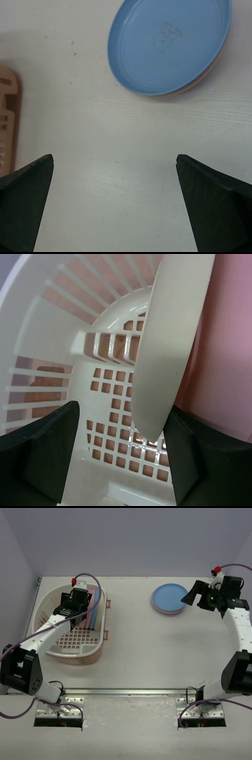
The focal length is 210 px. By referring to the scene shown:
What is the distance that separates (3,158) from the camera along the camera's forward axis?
48.2 centimetres

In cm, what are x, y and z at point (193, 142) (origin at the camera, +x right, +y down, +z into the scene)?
(10.8, 2.7, 33.7)

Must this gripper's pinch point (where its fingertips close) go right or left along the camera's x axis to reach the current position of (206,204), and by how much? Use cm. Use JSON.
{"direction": "right", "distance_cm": 4.8}

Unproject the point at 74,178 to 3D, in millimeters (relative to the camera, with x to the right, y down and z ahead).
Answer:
(-109, 112, 435)

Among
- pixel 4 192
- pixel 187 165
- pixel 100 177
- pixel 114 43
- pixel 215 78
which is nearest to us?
pixel 4 192

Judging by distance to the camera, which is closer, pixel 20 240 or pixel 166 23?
pixel 20 240

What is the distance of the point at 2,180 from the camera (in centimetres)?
9.5

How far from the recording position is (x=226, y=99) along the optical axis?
0.319 m

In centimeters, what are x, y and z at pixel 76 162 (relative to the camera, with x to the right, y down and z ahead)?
(-10.5, 7.8, 43.5)

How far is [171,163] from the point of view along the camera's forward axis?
0.350 meters

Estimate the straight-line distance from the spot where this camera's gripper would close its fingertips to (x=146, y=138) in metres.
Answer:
0.227

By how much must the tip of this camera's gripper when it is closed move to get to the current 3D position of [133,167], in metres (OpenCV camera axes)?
(0.023, 0.052, 0.231)

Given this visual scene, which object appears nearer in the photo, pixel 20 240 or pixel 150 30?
pixel 20 240

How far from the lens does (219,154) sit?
320mm

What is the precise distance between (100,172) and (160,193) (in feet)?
0.407

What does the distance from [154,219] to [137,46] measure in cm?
30.1

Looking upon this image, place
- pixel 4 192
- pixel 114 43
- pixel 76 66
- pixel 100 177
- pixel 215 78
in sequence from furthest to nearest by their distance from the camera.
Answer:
pixel 76 66 > pixel 100 177 > pixel 114 43 > pixel 215 78 > pixel 4 192

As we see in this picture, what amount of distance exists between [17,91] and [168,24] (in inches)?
15.33

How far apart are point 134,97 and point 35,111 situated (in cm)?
26.1

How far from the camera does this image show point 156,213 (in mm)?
358

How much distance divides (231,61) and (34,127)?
1.417 ft

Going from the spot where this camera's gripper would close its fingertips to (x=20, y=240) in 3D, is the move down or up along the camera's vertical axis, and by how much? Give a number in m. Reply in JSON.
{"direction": "down", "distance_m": 0.030}

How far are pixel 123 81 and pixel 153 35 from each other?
9.0 centimetres

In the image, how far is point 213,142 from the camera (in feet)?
1.065

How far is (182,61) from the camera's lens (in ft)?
1.029

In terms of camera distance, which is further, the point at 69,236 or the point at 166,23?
the point at 69,236

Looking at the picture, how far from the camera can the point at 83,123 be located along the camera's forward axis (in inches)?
16.97
